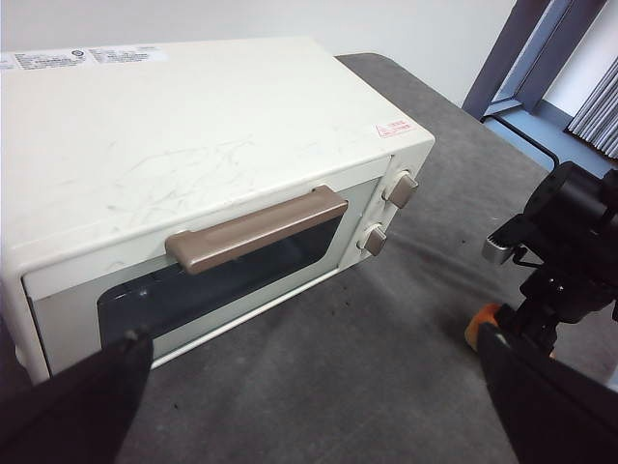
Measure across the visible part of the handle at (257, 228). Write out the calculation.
Actual span ~ 2.5 cm
Opposite edges: (252, 213), (263, 247)
Span in pixels = sqrt((263 - 252)**2 + (247 - 213)**2) = 36 px
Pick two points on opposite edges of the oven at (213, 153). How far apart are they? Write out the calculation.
Actual span ~ 28.4 cm
Opposite edges: (207, 42), (224, 331)
Span in pixels = sqrt((224 - 207)**2 + (331 - 42)**2) = 289 px
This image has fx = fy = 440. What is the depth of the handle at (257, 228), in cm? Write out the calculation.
Depth = focal length * actual span / span in pixels = 440 * 2.5 / 36 = 30.6 cm
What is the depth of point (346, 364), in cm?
46.1
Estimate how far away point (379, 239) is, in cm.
48.2
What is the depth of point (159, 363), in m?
0.39
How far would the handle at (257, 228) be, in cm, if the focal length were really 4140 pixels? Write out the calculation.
Depth = focal length * actual span / span in pixels = 4140 * 2.5 / 36 = 287.5 cm
